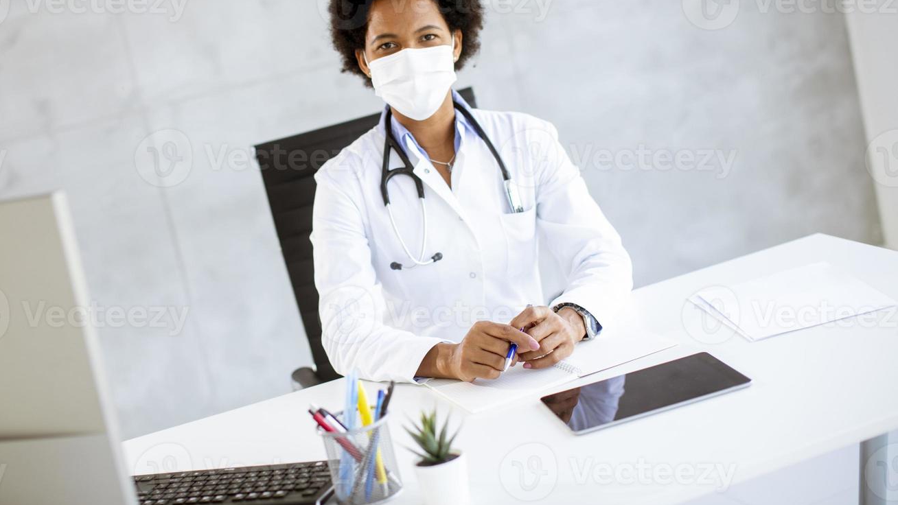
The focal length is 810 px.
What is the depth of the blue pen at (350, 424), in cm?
108.1
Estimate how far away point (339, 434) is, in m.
1.068
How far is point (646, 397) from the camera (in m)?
1.247
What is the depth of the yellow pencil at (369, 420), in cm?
108.0
